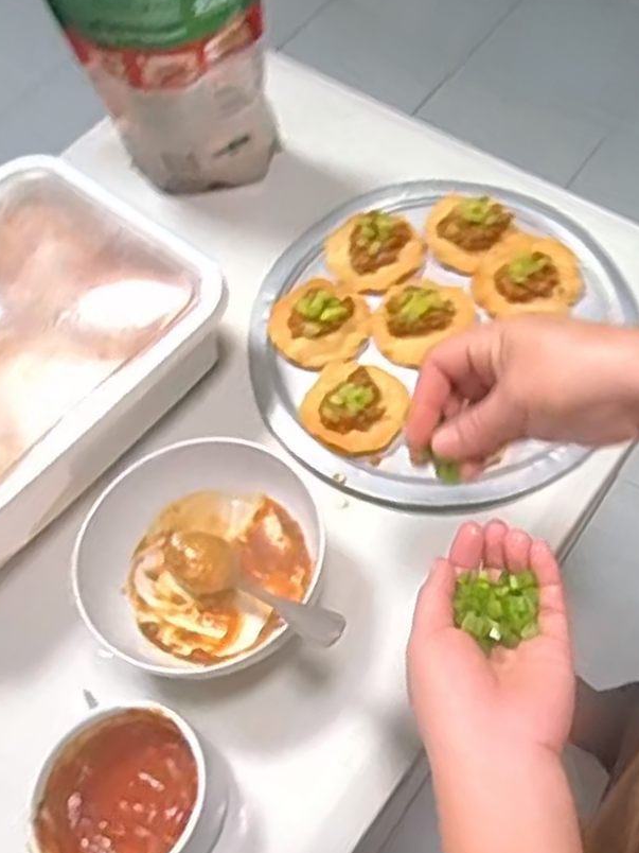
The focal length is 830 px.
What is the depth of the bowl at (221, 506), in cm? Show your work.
Endpoints: (72, 558), (323, 558)
Physical size ≈ 16.8 cm
Size in pixels = 323 − 72 = 251 px
Distance from the camera = focal length × physical size ÷ size in pixels = 830 × 16.8 ÷ 251 = 55.6 cm
